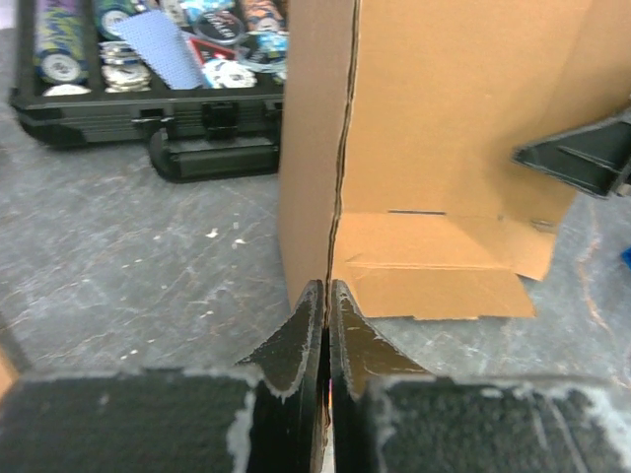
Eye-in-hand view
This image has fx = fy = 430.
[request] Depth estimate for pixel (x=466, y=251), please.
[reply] 42.0 centimeters
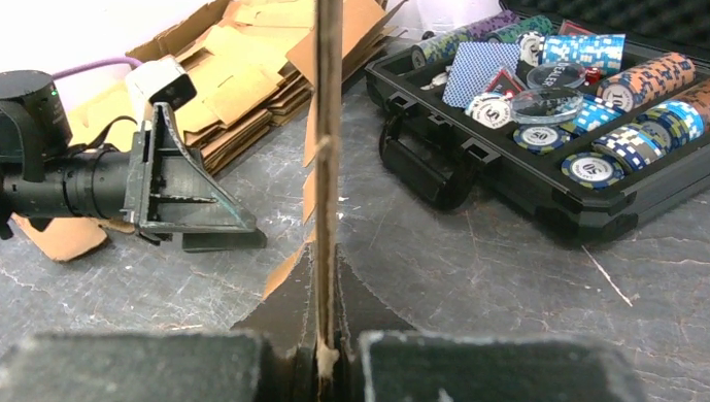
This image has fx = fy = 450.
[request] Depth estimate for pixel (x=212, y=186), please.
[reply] 33.3 centimeters
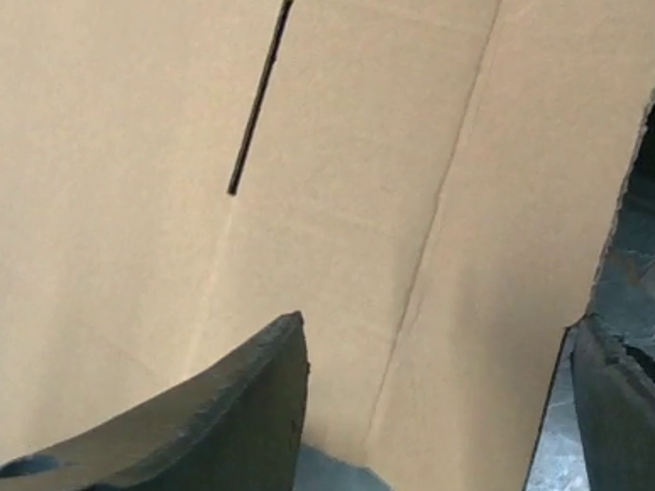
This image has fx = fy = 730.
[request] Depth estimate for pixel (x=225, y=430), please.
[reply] 10.2 centimeters
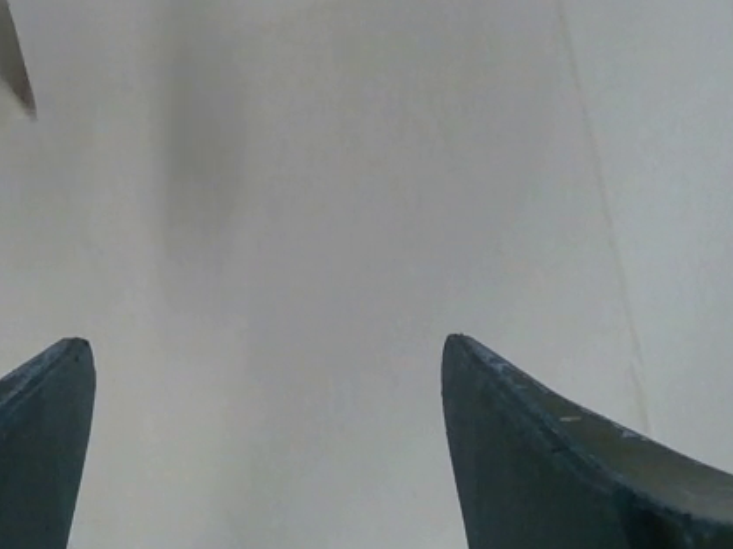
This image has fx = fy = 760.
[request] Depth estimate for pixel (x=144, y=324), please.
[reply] 27.2 centimeters
